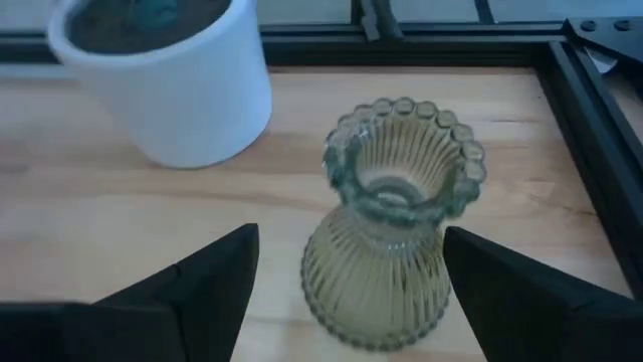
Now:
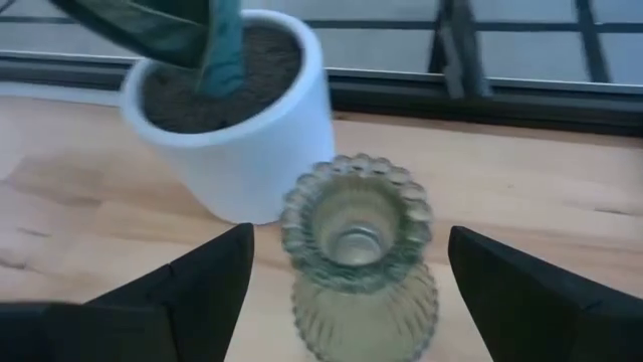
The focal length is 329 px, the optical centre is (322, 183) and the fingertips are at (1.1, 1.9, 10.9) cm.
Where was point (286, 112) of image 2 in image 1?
[223, 31]
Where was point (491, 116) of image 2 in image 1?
[404, 59]
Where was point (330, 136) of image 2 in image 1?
[267, 83]
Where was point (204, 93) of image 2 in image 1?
[137, 23]
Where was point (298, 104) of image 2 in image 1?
[232, 26]
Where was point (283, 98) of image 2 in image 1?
[218, 20]
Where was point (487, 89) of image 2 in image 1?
[399, 31]
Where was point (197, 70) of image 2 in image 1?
out of view
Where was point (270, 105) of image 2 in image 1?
[205, 28]
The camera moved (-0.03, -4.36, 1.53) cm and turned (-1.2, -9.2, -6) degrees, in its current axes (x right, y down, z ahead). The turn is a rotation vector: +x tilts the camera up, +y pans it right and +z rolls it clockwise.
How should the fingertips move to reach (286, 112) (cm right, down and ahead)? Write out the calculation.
Same point in image 1: (223, 31)
Lens distortion: small
With the camera's turn undone = (223, 31) rotated by (1.2, 9.2, 6) degrees = (294, 21)
Disparity in y = 21 - 112 = -91 px
Pixels from centre = 21 - 183 = -162 px
Depth = (focal length * move down - pixels from centre * move ahead) / disparity = (329 * (-4.36) - (-162) * 1.53) / (-91) = (-1434.44 - (-247.86)) / (-91) = -1186.58 / (-91) = 13.0 cm
Right of the camera = (x - centre x) * depth / focal length = (286 - 322) * 13.0 / 329 = -1.4 cm
Down from the camera = (y - centre y) * depth / focal length = (112 - 183) * 13.0 / 329 = -2.8 cm
From the fingertips = (right, down, depth) - fingertips = (-1.4, -2.8, 13.0) - (1.1, 1.9, 10.9) = (-2.5, -4.7, 2.1) cm
Between the fingers? no
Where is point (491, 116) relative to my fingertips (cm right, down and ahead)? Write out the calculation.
Same point in image 1: (404, 59)
Lens distortion: small
With the camera's turn undone = (404, 59) rotated by (1.2, 9.2, 6) degrees = (478, 56)
Disparity in y = 56 - 116 = -60 px
Pixels from centre = 56 - 183 = -127 px
Depth = (focal length * move down - pixels from centre * move ahead) / disparity = (329 * (-4.36) - (-127) * 1.53) / (-60) = (-1434.44 - (-194.31)) / (-60) = -1240.13 / (-60) = 20.7 cm
Right of the camera = (x - centre x) * depth / focal length = (491 - 322) * 20.7 / 329 = 10.6 cm
Down from the camera = (y - centre y) * depth / focal length = (116 - 183) * 20.7 / 329 = -4.2 cm
From the fingertips = (right, down, depth) - fingertips = (10.6, -4.2, 20.7) - (1.1, 1.9, 10.9) = (9.5, -6.1, 9.8) cm
Between the fingers? no
